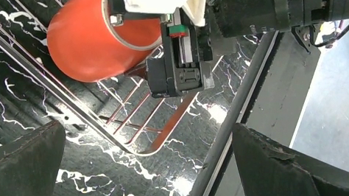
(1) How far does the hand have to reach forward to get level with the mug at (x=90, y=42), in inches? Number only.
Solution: 3.9
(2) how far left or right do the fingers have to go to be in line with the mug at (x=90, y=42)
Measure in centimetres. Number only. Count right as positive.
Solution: -5.0
